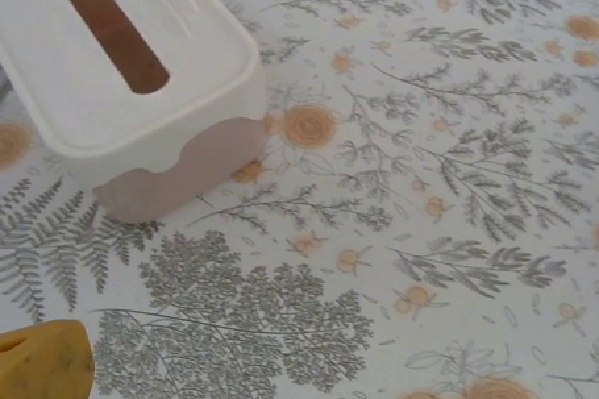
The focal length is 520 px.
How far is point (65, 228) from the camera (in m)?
0.330
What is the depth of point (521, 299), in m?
0.313
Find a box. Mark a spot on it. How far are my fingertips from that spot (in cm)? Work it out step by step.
Where the fingertips would meet: pixel (345, 343), depth ≈ 9.3 cm
Box: pixel (134, 71), depth ≈ 29.7 cm
Ahead = object depth - fingertip depth = 29.7 - 9.3 = 20.4 cm
Right of the fingertips ≈ -11.7 cm
Down from the fingertips ≈ -8.0 cm
Total distance = √(ahead² + right² + down²) = √(20.4² + (-11.7)² + (-8.0)²) = 24.8 cm
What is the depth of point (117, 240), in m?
0.327
